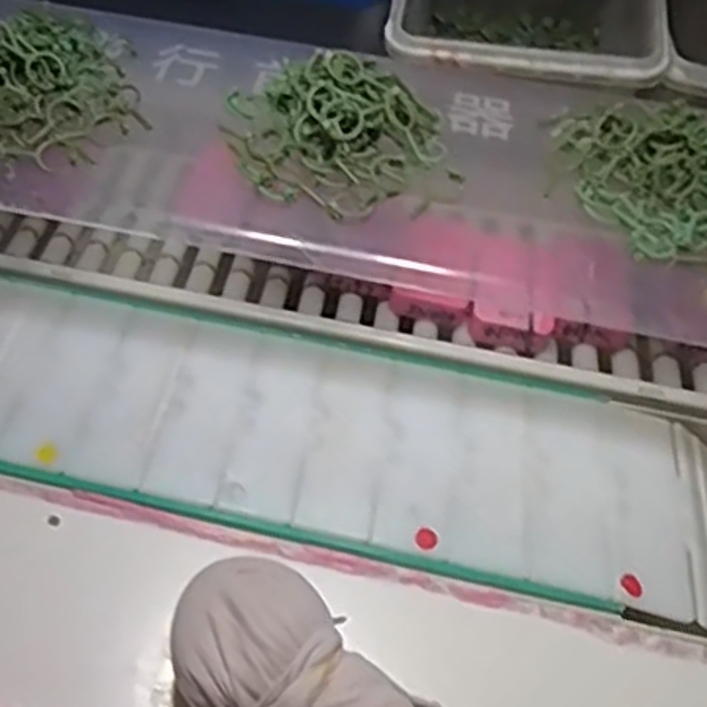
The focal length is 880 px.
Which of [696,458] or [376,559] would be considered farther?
[696,458]

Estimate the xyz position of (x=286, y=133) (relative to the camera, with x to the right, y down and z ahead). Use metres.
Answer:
(-0.036, -0.117, 0.457)

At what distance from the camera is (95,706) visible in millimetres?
376

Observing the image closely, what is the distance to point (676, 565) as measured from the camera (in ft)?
1.488

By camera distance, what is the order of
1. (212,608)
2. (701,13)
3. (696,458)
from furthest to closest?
(701,13) → (696,458) → (212,608)

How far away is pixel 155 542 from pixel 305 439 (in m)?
0.091

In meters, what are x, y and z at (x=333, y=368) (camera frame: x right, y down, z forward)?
(-0.012, 0.008, 0.501)

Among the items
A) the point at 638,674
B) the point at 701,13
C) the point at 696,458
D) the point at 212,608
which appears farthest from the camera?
the point at 701,13

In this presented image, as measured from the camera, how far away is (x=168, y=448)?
17.83 inches

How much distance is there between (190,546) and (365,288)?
194 millimetres

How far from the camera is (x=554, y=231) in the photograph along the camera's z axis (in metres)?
0.597

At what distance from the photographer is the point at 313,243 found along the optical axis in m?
0.435

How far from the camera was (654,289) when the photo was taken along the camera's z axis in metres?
0.555

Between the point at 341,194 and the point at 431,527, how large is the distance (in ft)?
0.553

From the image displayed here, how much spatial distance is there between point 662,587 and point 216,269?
0.969ft

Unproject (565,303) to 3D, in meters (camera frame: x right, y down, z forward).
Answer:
(0.126, -0.031, 0.544)

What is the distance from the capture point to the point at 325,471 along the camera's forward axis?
1.490 ft

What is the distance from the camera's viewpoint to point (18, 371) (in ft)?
1.542

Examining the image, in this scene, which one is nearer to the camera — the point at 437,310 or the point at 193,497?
the point at 193,497

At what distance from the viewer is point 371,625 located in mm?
429

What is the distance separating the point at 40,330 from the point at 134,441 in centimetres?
9.3

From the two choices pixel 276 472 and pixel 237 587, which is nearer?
pixel 237 587
